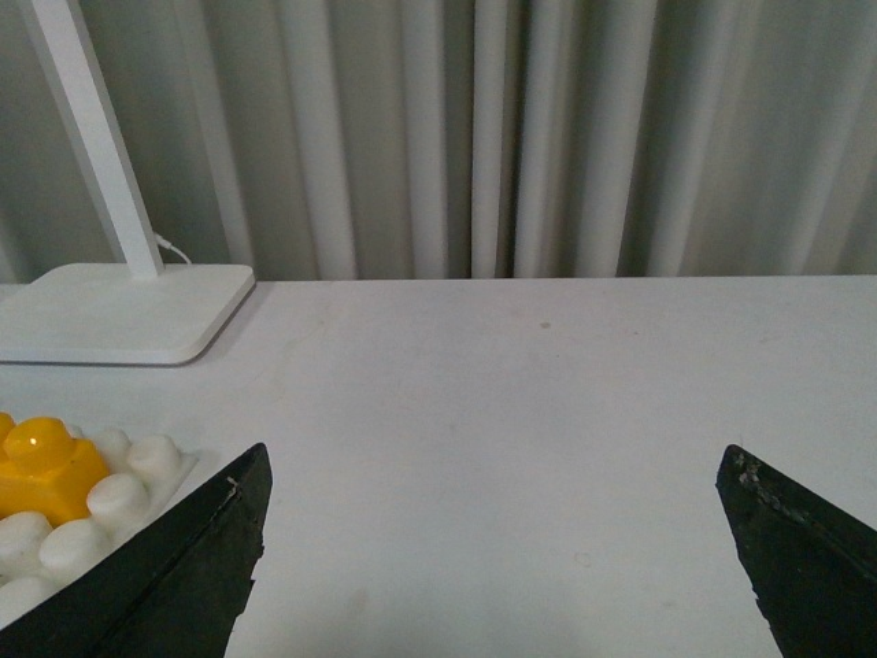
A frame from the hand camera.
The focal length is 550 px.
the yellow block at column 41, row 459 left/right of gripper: left
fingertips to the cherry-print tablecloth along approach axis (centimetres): Not visible
